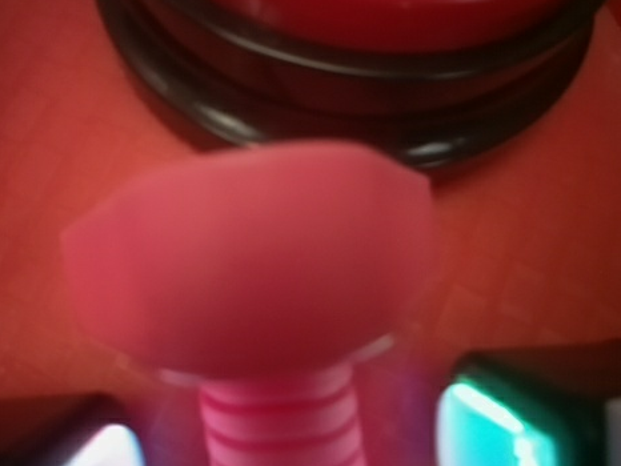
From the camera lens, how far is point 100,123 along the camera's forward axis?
0.08 meters

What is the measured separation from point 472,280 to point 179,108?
0.191ft

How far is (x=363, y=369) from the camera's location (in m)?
0.07

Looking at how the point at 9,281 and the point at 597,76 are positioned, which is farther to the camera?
the point at 597,76

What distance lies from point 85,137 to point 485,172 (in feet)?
0.24

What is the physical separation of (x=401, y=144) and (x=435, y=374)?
3.9cm

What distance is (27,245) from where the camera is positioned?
0.232 feet

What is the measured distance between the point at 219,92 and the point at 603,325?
0.08 m

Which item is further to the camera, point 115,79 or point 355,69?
point 115,79

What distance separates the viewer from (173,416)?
6.7cm

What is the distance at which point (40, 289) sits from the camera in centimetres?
6.9

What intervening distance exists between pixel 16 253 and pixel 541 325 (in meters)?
0.09

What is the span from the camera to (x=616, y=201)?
0.09m

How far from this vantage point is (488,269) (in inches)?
3.17

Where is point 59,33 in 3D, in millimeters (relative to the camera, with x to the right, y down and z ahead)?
(-48, -38, 81)

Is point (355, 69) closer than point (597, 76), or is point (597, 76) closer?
point (355, 69)

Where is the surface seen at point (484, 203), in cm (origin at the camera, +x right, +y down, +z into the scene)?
(3.2, -0.6, 8.3)

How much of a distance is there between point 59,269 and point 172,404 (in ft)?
0.10

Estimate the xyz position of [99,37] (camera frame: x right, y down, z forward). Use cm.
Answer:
(-4.0, -3.7, 8.2)

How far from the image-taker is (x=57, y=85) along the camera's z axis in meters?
0.08

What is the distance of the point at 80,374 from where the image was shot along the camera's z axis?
0.220 ft
